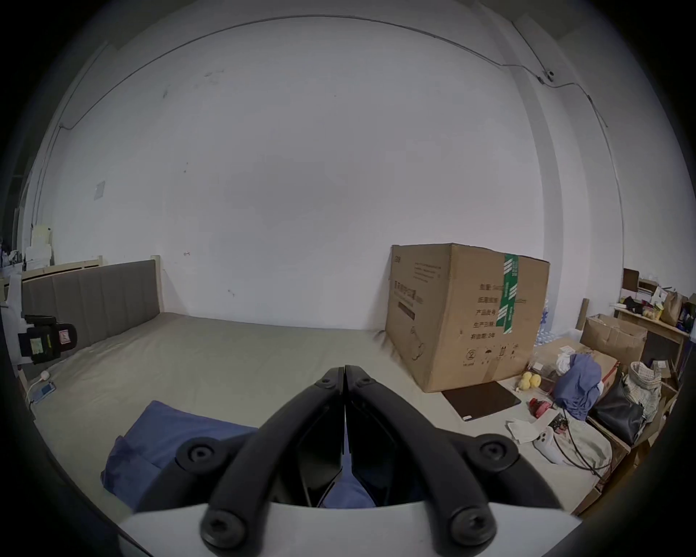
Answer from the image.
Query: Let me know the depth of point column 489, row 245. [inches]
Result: around 46.4 inches
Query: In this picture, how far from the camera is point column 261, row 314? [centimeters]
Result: around 112.9 centimeters
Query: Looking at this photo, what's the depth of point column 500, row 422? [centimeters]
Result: around 40.1 centimeters
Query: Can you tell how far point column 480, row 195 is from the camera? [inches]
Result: around 44.1 inches
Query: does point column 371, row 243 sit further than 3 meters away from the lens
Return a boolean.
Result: false
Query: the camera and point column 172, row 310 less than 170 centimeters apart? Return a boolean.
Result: true
